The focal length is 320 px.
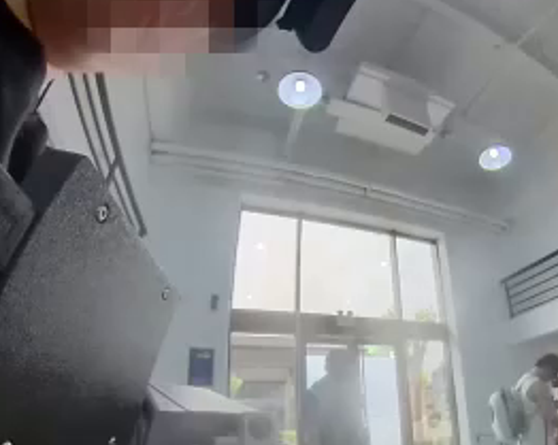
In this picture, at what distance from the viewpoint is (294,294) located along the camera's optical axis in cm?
511.4

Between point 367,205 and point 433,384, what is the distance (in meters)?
3.48

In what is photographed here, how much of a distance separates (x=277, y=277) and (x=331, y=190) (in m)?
1.82

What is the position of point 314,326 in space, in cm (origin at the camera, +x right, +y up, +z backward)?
(49.4, -159.3, -486.6)

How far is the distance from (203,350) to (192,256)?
136.3 cm

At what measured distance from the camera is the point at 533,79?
4400 millimetres

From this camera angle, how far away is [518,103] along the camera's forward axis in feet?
15.79

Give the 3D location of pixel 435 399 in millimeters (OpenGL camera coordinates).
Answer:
(2554, -2943, -4408)

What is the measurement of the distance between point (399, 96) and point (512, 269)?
4.00m

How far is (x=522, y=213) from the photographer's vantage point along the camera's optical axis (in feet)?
17.59

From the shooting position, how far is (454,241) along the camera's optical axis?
583.2 cm

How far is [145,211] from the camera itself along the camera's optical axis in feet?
16.80

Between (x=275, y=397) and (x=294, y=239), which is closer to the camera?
(x=275, y=397)

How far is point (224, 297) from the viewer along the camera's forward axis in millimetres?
4661

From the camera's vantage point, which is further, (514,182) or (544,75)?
(514,182)

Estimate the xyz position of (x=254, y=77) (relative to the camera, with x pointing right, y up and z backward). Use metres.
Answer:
(-0.443, 2.198, -5.229)

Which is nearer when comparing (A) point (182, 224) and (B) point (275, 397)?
(B) point (275, 397)

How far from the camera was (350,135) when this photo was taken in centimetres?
534.6

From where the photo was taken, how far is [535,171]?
5.25m

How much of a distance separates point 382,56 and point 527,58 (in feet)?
7.46

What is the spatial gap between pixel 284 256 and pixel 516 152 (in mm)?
5083
